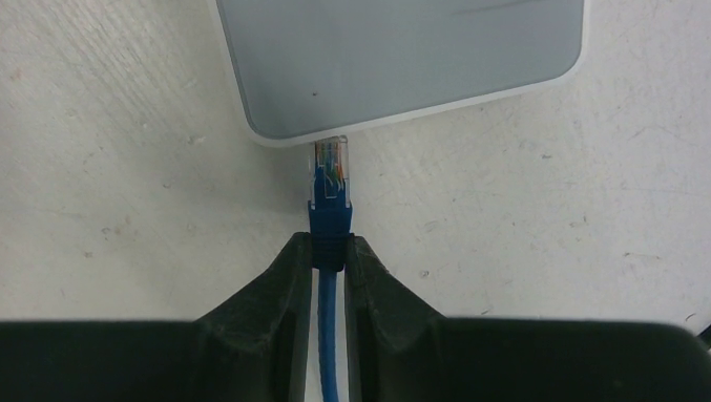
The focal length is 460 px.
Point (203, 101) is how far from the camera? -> approx. 13.6 cm
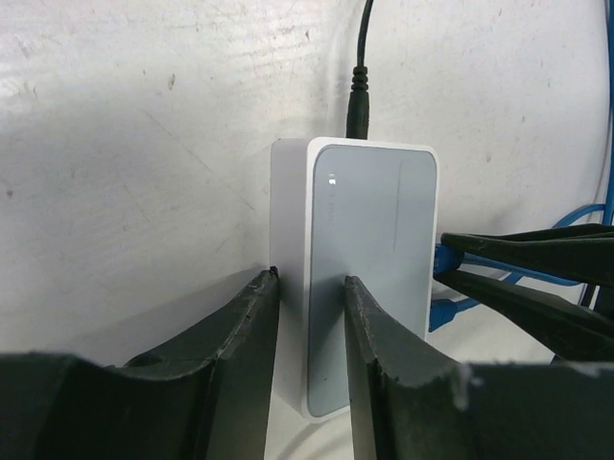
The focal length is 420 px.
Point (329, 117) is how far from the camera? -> approx. 16.2 cm
